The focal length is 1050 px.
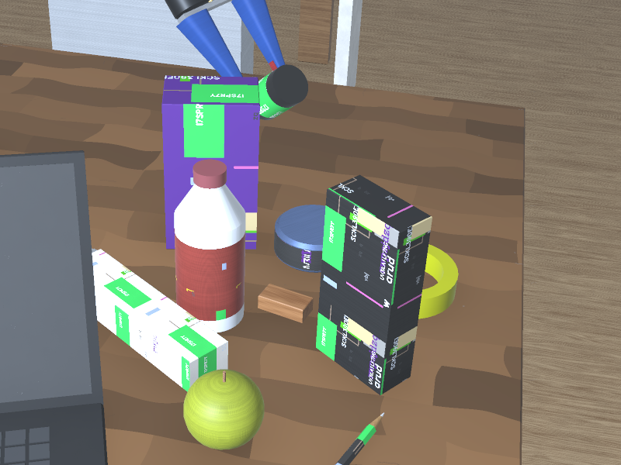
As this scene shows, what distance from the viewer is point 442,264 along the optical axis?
106.9 cm

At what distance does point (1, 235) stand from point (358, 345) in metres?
0.32

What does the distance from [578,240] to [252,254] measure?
1.77 m

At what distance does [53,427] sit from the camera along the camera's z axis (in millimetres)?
867

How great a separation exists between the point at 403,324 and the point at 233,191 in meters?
0.26

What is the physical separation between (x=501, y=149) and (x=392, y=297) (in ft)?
1.68

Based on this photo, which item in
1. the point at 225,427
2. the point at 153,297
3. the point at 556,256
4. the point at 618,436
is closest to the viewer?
the point at 225,427

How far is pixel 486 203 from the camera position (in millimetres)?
1219

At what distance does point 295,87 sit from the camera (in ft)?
3.67

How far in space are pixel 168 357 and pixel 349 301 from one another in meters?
0.17

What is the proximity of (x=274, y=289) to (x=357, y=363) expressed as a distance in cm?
13.3

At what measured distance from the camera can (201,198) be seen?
3.061 feet

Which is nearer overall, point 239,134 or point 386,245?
point 386,245

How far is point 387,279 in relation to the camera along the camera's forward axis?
2.854 feet

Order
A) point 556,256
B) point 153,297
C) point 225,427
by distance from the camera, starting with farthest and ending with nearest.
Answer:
point 556,256
point 153,297
point 225,427

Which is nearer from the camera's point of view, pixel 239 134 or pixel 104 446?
pixel 104 446

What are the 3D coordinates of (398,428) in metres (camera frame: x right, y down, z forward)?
(0.076, 0.170, 0.903)

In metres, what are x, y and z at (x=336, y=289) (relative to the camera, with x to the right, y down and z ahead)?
(0.023, 0.051, 0.929)

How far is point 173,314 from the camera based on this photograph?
95.9cm

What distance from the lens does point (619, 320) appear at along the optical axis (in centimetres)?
243.9

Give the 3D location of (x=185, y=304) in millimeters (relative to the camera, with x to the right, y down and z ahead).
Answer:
(-118, 68, 987)

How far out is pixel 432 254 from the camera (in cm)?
108.3
